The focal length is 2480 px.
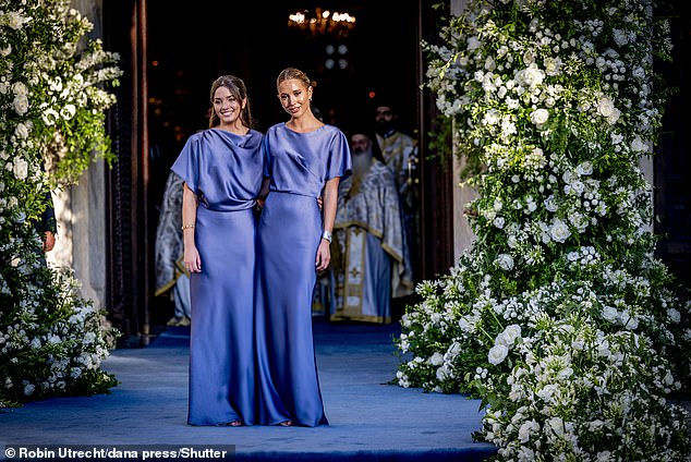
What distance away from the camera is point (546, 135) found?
1336cm

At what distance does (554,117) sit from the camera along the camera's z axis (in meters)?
13.4

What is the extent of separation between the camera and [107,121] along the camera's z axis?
18.4 meters

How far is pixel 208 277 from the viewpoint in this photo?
11.2 meters

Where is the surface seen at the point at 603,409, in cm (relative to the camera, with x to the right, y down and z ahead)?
(95, 65, 911)

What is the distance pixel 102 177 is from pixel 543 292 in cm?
616

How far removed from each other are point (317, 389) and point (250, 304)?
19.6 inches

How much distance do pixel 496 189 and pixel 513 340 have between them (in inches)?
80.6

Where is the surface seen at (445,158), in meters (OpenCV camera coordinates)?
(0.69, -0.50, 17.27)

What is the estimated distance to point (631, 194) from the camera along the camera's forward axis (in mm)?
13371

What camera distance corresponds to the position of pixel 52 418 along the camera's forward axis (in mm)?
11698

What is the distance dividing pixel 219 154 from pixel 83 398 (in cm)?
262

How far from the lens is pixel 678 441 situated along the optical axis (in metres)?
8.94

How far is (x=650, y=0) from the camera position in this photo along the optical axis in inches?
553

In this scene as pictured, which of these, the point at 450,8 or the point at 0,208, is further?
the point at 450,8

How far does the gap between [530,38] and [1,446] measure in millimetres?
4802

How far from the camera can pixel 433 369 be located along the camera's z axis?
13.7m

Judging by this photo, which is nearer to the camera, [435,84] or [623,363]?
[623,363]

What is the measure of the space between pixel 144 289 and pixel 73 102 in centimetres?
324

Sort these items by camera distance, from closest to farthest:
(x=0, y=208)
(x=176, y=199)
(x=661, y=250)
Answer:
(x=0, y=208), (x=661, y=250), (x=176, y=199)

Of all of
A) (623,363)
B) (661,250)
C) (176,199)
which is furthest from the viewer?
(176,199)

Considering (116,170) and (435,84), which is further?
(116,170)

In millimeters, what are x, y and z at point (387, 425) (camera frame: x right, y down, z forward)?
(186, 863, 10998)
